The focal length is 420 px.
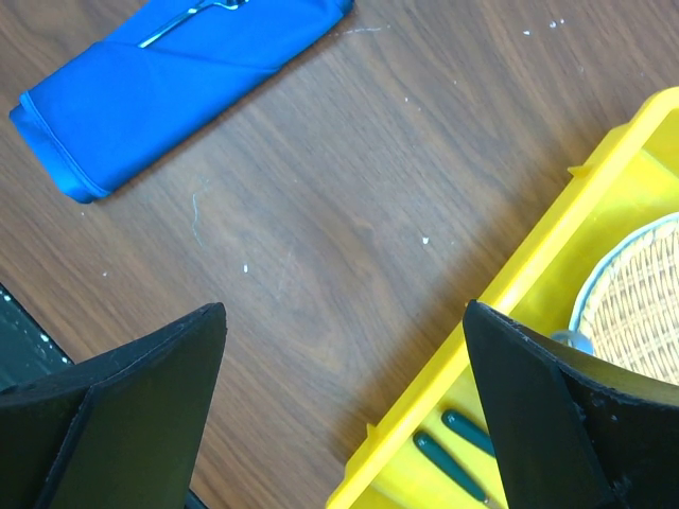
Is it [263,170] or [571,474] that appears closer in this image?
[571,474]

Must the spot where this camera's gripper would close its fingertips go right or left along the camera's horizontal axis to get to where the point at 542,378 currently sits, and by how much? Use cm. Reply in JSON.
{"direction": "right", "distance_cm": 4.4}

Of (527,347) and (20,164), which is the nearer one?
(527,347)

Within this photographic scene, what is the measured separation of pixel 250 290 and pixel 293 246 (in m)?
0.048

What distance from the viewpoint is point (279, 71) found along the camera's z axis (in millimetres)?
302

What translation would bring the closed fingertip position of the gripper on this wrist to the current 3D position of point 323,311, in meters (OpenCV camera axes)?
(-0.018, 0.022, 0.181)

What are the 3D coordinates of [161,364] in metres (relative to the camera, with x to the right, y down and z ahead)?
(-0.044, 0.024, 0.098)

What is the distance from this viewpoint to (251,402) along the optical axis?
1.123 feet

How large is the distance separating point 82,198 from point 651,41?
42.8 cm

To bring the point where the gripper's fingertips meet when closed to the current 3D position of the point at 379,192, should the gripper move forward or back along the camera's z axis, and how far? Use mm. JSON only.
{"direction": "forward", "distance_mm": 167}

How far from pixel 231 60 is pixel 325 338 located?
0.215m

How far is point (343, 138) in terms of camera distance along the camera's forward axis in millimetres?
310

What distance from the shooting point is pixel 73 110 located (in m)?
0.287

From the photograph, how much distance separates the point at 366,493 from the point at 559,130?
1.054ft

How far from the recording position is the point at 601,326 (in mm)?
290

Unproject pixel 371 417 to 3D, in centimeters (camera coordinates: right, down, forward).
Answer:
(2.0, 12.9, 34.5)

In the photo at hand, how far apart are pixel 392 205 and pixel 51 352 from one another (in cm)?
29.7

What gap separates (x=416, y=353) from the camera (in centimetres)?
33.6

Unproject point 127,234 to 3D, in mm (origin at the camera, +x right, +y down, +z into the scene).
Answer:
(-170, -20, 320)

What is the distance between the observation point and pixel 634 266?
0.928 feet

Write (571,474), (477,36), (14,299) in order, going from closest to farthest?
1. (571,474)
2. (477,36)
3. (14,299)

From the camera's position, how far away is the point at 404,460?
0.346 meters

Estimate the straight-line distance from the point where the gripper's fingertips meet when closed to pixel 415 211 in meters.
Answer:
0.185

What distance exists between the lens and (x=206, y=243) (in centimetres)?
32.2

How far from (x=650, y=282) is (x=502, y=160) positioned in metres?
0.135

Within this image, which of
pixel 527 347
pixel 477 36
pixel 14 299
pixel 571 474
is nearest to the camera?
pixel 571 474

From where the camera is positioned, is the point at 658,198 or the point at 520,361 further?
the point at 658,198
